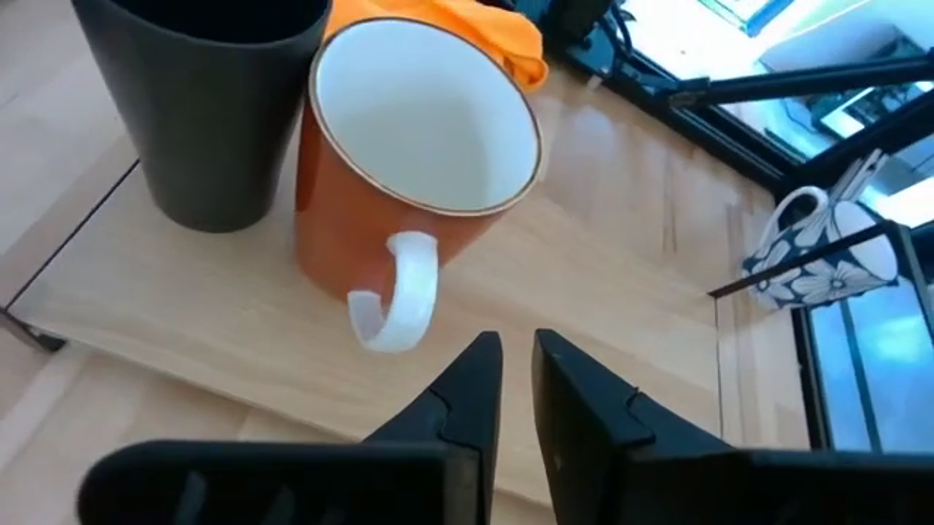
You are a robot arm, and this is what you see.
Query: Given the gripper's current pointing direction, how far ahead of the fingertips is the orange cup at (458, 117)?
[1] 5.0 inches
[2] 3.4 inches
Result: 1
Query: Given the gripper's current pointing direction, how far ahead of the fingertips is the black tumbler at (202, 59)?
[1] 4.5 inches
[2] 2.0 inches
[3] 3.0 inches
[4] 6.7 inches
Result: 2
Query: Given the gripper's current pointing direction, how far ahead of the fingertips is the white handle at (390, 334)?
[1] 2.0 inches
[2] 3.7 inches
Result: 1
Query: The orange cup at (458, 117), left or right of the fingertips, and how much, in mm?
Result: Left by 16 millimeters
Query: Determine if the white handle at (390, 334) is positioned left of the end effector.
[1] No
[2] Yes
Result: 2
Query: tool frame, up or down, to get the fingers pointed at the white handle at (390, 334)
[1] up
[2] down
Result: 2
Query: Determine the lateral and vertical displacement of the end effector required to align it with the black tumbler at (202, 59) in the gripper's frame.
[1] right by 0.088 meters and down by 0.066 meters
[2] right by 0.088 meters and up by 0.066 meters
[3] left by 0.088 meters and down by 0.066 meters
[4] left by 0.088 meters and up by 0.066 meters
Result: 4
